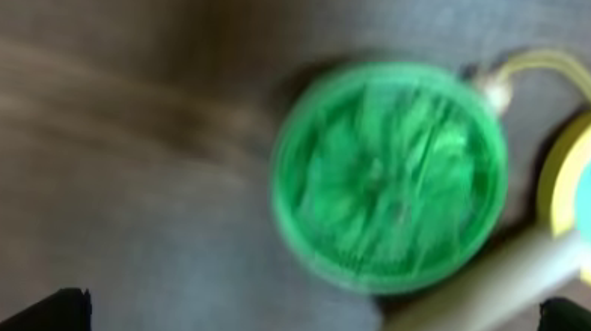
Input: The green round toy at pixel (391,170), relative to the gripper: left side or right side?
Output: right
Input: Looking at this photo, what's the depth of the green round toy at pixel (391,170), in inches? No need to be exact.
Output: 4 in
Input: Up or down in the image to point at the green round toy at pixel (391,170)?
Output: up
